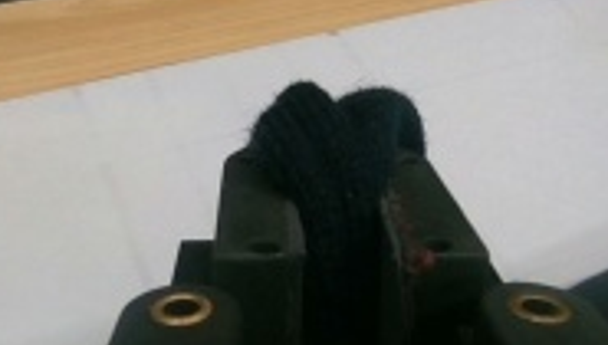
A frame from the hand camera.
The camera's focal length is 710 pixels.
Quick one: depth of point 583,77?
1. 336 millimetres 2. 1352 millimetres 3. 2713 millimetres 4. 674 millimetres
1. 336 millimetres
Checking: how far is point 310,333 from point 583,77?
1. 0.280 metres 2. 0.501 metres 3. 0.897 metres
1. 0.280 metres
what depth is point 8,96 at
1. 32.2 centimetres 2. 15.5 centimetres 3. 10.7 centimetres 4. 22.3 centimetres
1. 32.2 centimetres
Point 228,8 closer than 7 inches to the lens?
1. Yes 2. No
2. No
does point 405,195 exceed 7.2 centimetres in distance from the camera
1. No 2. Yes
2. Yes
